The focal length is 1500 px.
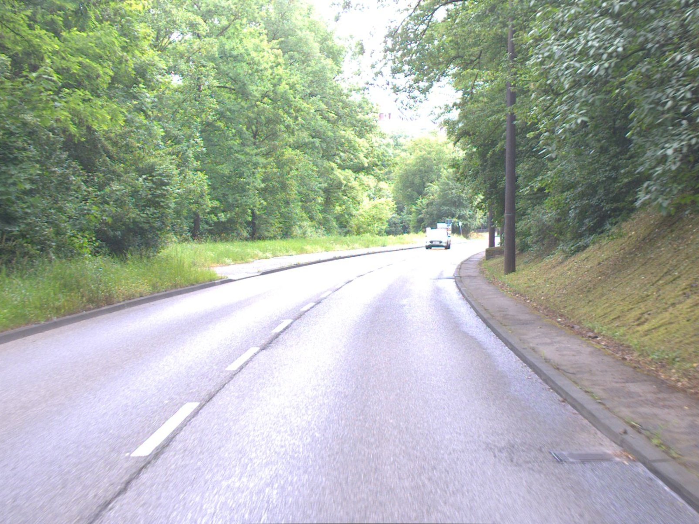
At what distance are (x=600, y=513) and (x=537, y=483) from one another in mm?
959

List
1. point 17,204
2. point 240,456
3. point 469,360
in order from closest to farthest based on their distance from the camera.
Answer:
point 240,456, point 469,360, point 17,204

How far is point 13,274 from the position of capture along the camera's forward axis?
2608 centimetres

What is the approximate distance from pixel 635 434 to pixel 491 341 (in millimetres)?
10559

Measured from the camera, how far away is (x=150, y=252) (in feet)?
132

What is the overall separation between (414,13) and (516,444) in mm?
40145

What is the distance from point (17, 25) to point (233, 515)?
20.3 meters

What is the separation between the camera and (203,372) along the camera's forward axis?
16029 mm

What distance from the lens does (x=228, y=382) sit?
15052 mm

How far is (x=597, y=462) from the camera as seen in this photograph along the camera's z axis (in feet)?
33.5

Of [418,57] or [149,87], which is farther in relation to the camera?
[418,57]

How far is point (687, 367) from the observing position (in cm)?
1503

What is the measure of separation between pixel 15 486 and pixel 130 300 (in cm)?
1933

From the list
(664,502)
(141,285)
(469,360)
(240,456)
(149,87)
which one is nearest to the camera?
(664,502)

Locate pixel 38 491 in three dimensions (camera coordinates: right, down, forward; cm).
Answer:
(-182, 134, 879)

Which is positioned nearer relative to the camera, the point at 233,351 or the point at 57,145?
the point at 233,351

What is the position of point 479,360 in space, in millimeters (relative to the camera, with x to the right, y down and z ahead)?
(1589, 1187, 18217)

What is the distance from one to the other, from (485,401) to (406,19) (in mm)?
41669

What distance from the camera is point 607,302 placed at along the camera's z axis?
24.2 metres

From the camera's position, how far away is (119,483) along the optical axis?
8986 millimetres

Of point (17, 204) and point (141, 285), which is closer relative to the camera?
point (17, 204)

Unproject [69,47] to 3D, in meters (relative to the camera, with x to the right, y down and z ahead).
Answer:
(-5.48, -4.17, 29.30)

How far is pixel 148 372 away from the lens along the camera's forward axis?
1602 cm
